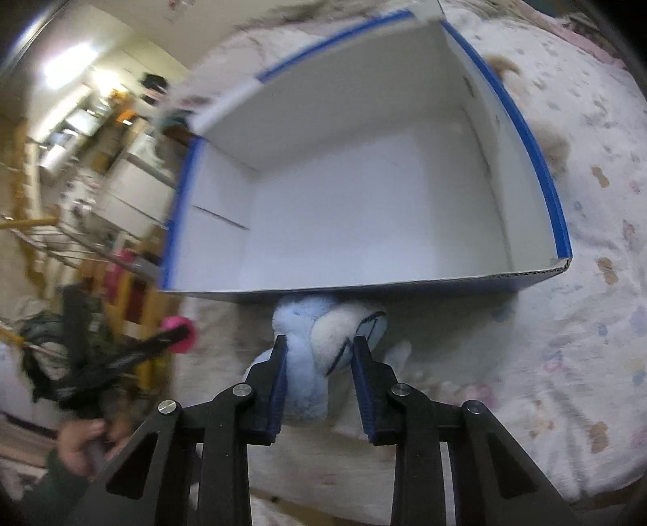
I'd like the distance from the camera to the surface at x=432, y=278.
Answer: 20.6 centimetres
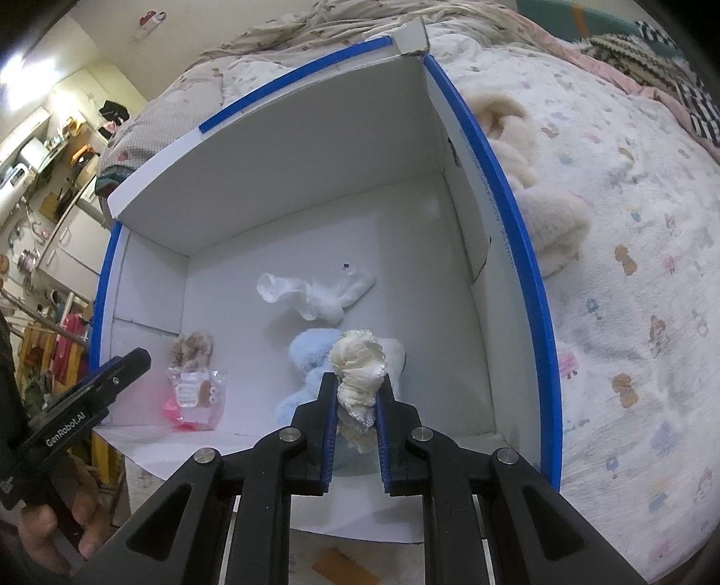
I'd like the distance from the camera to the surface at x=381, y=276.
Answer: 21.5 centimetres
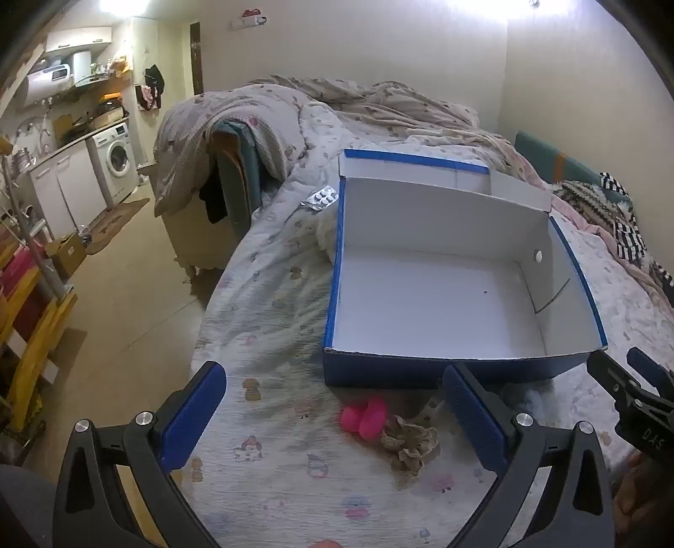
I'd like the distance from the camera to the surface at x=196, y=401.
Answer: 7.7 centimetres
